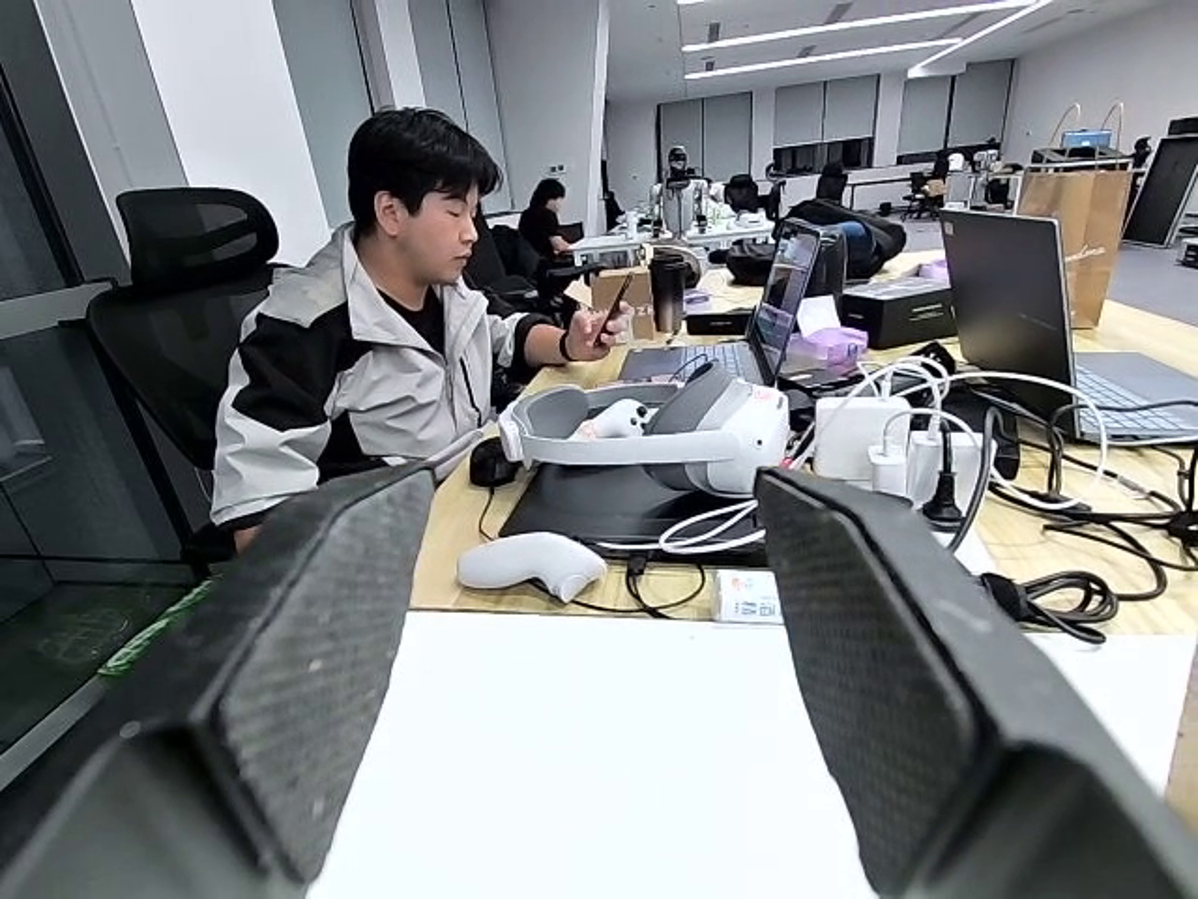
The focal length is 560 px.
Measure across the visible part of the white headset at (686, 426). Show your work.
True span ≈ 28.8 cm
Edges: (514, 403), (787, 440)
Apparent span = sqrt((787 - 514)^2 + (440 - 403)^2) = 275 px
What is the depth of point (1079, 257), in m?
1.011
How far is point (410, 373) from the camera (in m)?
0.906
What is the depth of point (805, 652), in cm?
8.2
